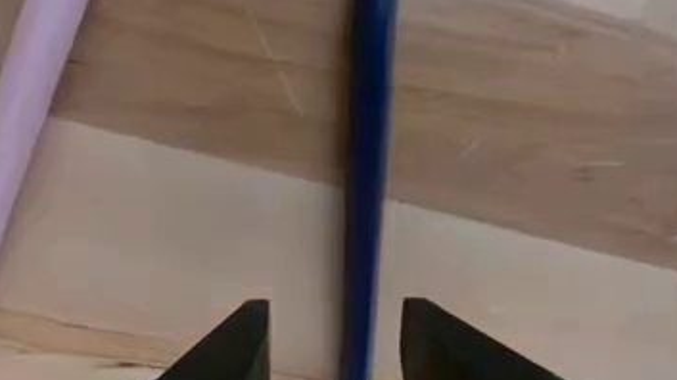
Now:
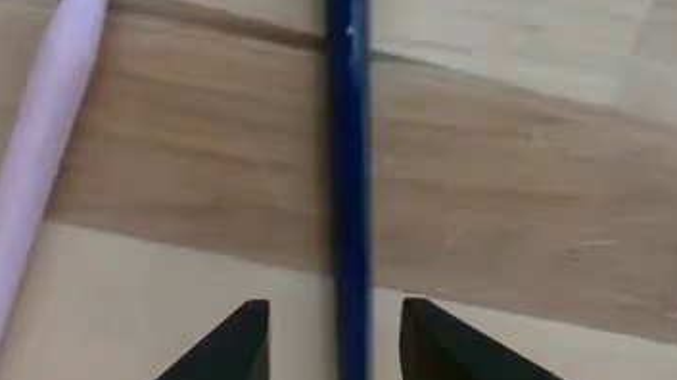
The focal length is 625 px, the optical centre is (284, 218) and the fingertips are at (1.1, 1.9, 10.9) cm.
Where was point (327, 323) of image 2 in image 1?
[335, 233]
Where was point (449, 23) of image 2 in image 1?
out of view
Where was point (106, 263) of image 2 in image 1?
[110, 166]
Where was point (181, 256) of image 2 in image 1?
[187, 160]
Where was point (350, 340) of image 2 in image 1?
[357, 255]
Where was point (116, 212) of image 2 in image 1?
[122, 109]
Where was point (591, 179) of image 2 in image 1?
[609, 97]
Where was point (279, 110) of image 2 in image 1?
[297, 7]
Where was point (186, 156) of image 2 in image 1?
[198, 52]
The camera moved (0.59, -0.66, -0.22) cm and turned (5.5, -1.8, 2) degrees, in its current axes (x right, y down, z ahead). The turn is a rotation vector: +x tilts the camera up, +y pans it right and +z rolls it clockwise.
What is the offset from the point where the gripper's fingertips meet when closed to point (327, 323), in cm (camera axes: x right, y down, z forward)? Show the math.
In image 1: (335, 233)
Lens distortion: small
Corrected for the turn = (335, 233) rotated by (-5.5, 1.8, -2) degrees = (357, 291)
Disparity in y = 291 - 323 = -32 px
Pixels from centre = 291 - 218 = 73 px
Depth = (focal length * move down - pixels from centre * move ahead) / disparity = (625 * (-0.66) - 73 * (-0.22)) / (-32) = (-412.5 - (-16.06)) / (-32) = -396.44 / (-32) = 12.4 cm
Right of the camera = (x - centre x) * depth / focal length = (327 - 284) * 12.4 / 625 = 0.9 cm
Down from the camera = (y - centre y) * depth / focal length = (323 - 218) * 12.4 / 625 = 2.1 cm
From the fingertips = (right, down, depth) - fingertips = (0.9, 2.1, 12.4) - (1.1, 1.9, 10.9) = (-0.2, 0.2, 1.5) cm
Would closing now pinch that exact spot? maybe
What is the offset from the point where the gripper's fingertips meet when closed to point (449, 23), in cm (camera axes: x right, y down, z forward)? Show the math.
In image 1: out of view, so can't triangulate
Estimated depth ≈ 11.1 cm
Right of the camera = (x - centre x) * depth / focal length = (449 - 284) * 11.1 / 625 = 2.9 cm
Down from the camera = (y - centre y) * depth / focal length = (23 - 218) * 11.1 / 625 = -3.5 cm
From the fingertips = (right, down, depth) - fingertips = (2.9, -3.5, 11.1) - (1.1, 1.9, 10.9) = (1.8, -5.4, 0.2) cm
Would closing now pinch that exact spot? no
